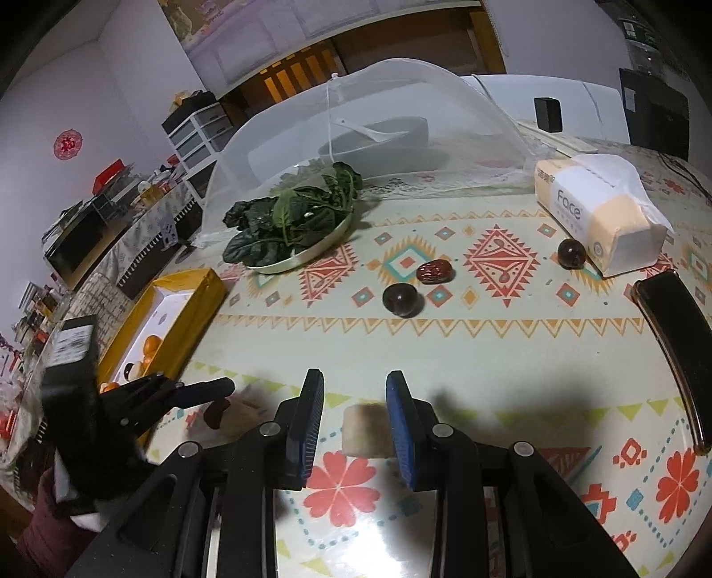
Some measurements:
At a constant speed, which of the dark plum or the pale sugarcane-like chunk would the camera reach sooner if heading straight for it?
The pale sugarcane-like chunk.
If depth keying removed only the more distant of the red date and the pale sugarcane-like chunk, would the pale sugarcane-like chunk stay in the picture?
Yes.
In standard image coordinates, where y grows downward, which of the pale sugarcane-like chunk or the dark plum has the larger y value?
The pale sugarcane-like chunk.
